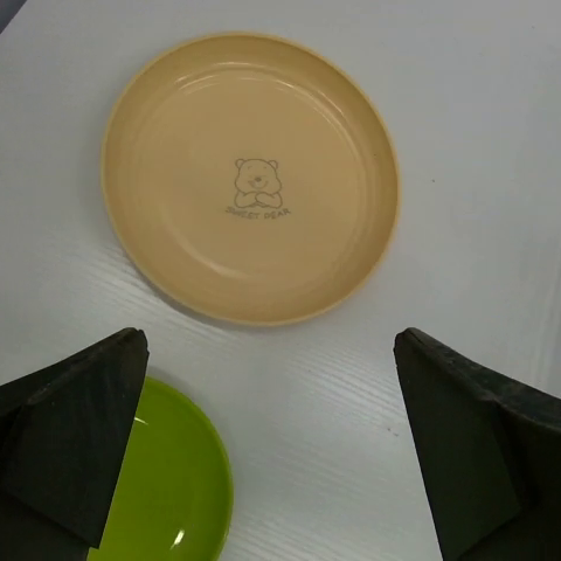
**How far are you from the lime green plate located at (163,479)? Measure from the fingertips. Give it in centimeters. Number only.**
17.6

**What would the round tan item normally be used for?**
Serving or holding food.

**Does the orange-tan plate located at (251,193) lie on the left-hand or right-hand side of the gripper?**
left

**What distance along the pointing axis separates the jaws from the orange-tan plate located at (251,193)? Give it in centimeters. Number only.**
16.6

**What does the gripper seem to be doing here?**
It seems to be getting ready to handle dishes on a white surface.

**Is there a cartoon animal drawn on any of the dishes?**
Yes, a bear.

